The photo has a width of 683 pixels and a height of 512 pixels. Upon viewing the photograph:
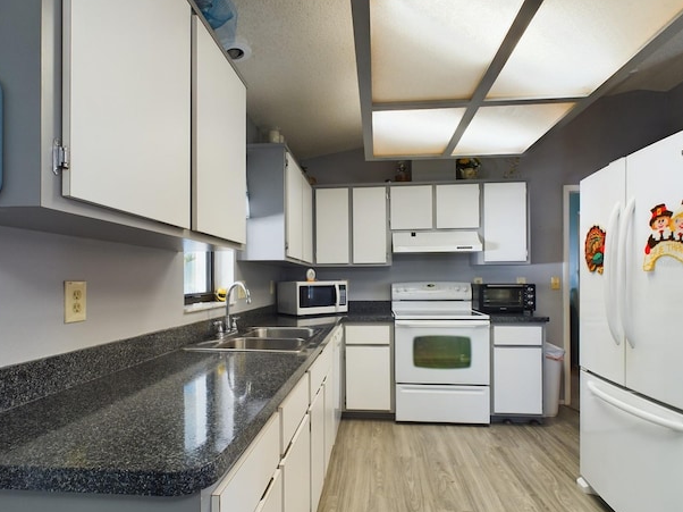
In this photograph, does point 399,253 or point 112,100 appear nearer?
point 112,100

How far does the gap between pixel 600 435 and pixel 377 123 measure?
78.9 inches

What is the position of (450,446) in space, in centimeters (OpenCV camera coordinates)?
(77, 134, 255)

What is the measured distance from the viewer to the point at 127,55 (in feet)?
2.74

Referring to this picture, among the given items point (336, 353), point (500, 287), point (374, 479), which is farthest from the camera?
point (500, 287)

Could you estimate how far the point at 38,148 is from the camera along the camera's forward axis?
25.1 inches

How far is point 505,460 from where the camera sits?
235cm

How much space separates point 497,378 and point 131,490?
287 cm

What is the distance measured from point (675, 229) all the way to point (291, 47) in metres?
2.00

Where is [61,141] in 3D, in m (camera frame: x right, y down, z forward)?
(-0.51, -0.21, 0.67)

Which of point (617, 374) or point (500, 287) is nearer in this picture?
point (617, 374)

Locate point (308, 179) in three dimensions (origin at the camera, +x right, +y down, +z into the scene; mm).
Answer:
(-304, -684, 3306)

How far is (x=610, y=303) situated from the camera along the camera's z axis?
1.69 meters

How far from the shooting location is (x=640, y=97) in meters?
3.49

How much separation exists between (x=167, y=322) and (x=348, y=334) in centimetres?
172

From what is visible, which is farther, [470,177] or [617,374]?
[470,177]

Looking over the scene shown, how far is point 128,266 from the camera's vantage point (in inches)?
52.0

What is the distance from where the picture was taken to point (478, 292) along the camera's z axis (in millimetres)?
3260

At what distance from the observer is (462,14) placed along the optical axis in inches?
50.0

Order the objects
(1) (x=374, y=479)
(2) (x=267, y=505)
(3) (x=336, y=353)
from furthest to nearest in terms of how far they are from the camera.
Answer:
(3) (x=336, y=353) > (1) (x=374, y=479) > (2) (x=267, y=505)

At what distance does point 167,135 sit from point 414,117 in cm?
138

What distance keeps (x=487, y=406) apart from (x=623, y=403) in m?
1.34

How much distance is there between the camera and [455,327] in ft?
9.61
